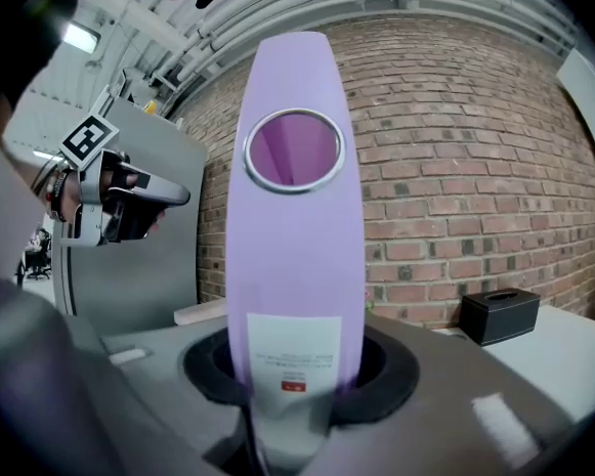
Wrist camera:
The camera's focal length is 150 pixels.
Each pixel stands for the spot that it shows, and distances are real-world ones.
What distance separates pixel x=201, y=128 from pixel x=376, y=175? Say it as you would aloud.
One thousand one hundred eighty-two millimetres
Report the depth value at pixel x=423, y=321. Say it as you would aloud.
Three hundred thirty-eight millimetres
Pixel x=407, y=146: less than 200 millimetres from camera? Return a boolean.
False
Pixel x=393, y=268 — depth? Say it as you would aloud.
Three hundred eighty-four millimetres
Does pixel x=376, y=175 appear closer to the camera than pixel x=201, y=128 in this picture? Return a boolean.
True
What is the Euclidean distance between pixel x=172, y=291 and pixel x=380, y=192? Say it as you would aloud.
Eight hundred thirty-five millimetres
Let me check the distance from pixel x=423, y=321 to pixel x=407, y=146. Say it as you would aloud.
Five hundred twenty-six millimetres
